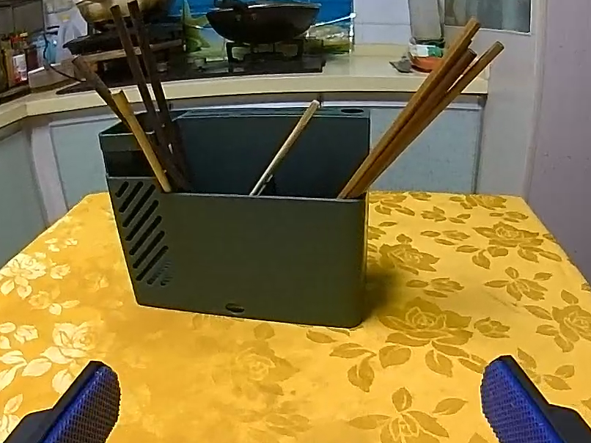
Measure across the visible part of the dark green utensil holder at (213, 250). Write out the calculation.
Physical size ≈ 17.2 cm
Opposite edges: (229, 314), (235, 109)
Size in pixels = √((235 − 229)² + (314 − 109)²) = 205 px
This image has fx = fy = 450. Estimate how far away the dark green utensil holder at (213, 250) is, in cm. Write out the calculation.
Depth = focal length × physical size / size in pixels = 450 × 17.2 / 205 = 37.8 cm
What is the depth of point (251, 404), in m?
0.294
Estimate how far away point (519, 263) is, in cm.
43.6
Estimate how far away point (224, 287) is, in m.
0.369
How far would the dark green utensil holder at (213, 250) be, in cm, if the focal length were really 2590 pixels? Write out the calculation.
Depth = focal length × physical size / size in pixels = 2590 × 17.2 / 205 = 217.3 cm
